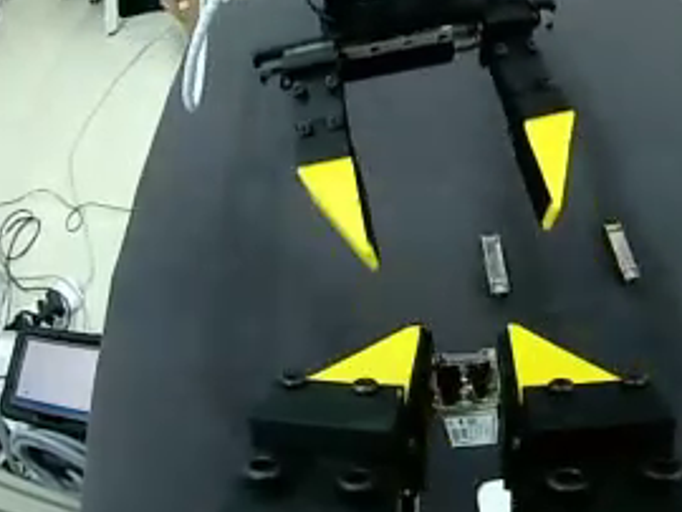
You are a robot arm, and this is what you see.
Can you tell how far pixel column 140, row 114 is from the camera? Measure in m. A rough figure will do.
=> 1.80
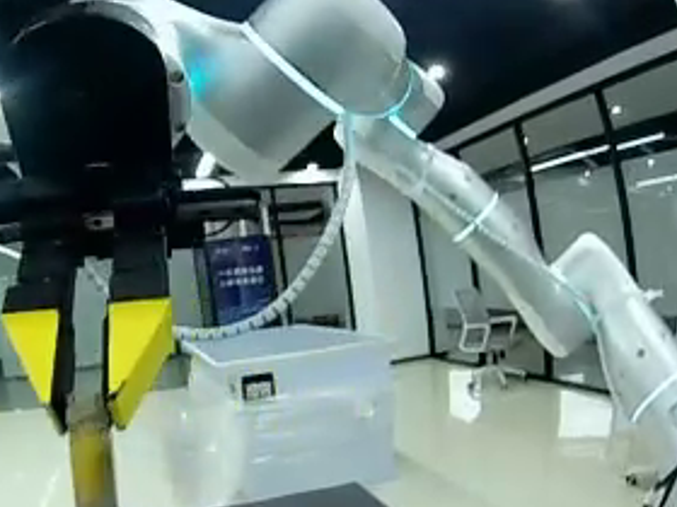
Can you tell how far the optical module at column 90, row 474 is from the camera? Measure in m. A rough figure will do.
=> 0.13
